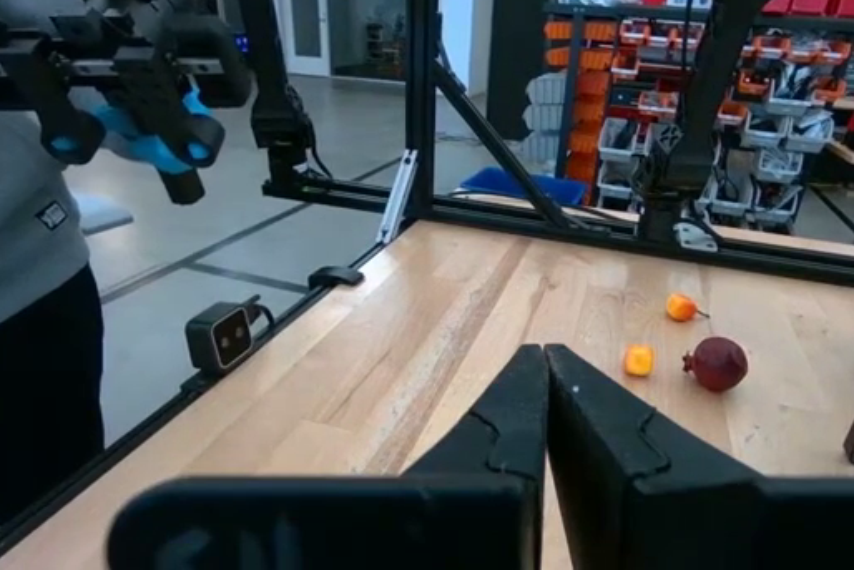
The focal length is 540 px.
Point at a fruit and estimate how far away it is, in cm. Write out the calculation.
Pixel: (715, 363)
Endpoints: (700, 381), (736, 345)
Span in pixels = √((736 - 700)² + (381 - 345)²) = 51 px
Real span ≈ 4.6 cm
Depth = focal length · real span / span in pixels = 540 · 4.6 / 51 = 48.7 cm
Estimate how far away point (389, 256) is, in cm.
71.8
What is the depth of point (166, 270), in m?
2.443
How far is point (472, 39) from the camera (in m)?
4.885
